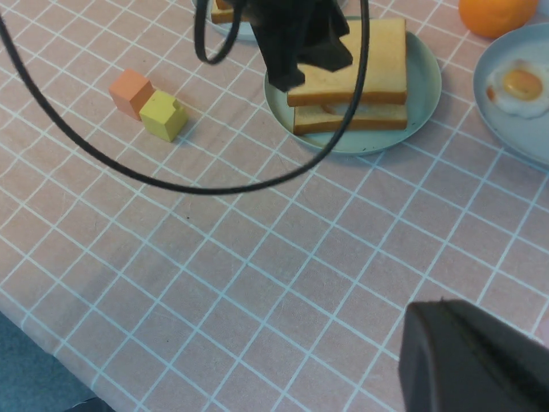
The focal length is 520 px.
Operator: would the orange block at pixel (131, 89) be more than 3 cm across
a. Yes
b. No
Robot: a.
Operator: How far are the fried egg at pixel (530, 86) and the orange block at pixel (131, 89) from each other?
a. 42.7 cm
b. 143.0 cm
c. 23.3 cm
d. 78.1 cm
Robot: a.
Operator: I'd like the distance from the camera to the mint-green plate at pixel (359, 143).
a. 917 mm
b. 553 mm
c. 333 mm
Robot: b.
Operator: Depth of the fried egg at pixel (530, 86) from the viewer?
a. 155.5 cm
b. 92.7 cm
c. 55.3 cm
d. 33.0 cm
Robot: c.
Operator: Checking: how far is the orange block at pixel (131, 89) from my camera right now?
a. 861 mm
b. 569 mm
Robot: b.
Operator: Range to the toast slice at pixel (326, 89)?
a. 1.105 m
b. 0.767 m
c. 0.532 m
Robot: c.
